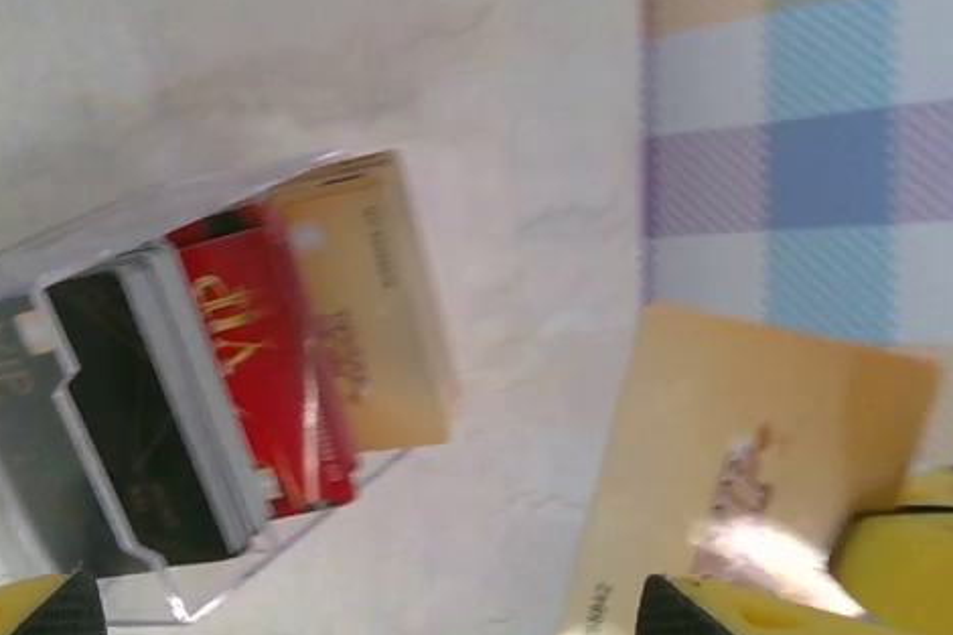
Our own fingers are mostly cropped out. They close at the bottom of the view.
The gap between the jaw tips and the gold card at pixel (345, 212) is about 6.0 in.
